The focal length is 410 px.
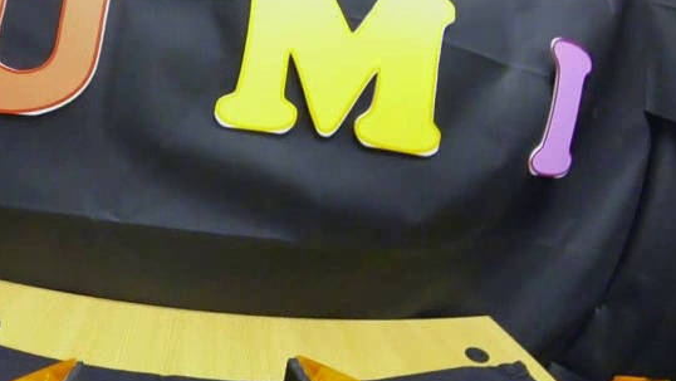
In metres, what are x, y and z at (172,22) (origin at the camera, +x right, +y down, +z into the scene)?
(-0.199, -0.258, 0.457)

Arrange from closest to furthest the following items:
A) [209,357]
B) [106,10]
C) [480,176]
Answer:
[106,10]
[209,357]
[480,176]

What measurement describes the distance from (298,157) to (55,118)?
346 mm

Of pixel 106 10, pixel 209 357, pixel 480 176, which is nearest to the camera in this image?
pixel 106 10

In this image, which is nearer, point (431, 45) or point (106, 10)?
point (106, 10)

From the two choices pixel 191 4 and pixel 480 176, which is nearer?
pixel 191 4

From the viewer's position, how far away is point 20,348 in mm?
383

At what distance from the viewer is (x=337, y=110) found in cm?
55.7

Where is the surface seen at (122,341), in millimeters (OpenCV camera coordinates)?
(-303, 259, 493)

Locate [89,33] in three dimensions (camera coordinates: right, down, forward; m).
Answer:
(-0.308, -0.249, 0.422)

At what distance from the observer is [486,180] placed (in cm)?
66.6

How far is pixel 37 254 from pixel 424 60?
691 millimetres

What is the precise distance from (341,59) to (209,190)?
0.915 feet

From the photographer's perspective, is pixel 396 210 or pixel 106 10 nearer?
pixel 106 10

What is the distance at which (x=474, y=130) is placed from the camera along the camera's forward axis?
648 millimetres

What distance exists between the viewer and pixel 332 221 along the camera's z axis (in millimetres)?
608

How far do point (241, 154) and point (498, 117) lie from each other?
0.435 meters

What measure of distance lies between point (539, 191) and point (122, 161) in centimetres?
72.9

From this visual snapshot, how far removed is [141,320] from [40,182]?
297 mm

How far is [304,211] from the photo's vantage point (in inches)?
23.19

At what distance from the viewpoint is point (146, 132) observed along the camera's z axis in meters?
0.480

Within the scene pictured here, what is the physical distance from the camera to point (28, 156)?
0.430 meters

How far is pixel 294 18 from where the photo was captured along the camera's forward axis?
503 millimetres
